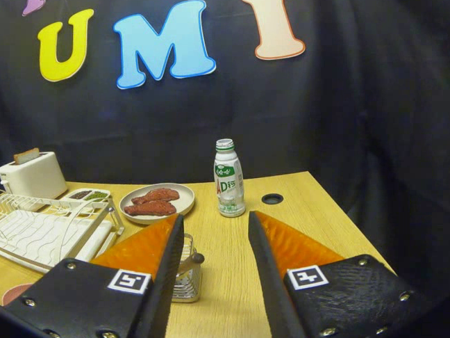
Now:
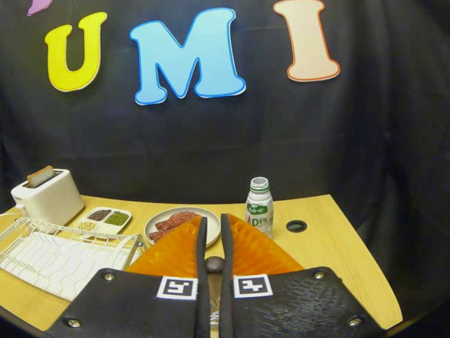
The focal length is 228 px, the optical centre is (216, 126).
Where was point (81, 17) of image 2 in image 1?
[71, 15]
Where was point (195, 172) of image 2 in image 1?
[172, 152]
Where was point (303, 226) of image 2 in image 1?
[279, 199]
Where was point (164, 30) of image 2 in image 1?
[144, 21]
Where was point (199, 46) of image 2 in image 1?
[174, 34]
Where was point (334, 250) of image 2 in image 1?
[312, 220]
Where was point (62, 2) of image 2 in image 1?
[55, 2]
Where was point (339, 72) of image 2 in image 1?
[304, 50]
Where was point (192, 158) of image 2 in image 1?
[169, 138]
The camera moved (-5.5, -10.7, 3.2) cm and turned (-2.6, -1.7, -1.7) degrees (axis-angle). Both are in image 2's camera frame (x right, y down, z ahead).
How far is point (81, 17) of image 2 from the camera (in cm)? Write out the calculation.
Match in image 1: (71, 15)
Lens distortion: too large to triangulate
Depth ≈ 63.4 cm
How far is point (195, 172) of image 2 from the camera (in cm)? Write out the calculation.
Match in image 1: (172, 152)
Lens distortion: too large to triangulate
Depth ≈ 69.4 cm
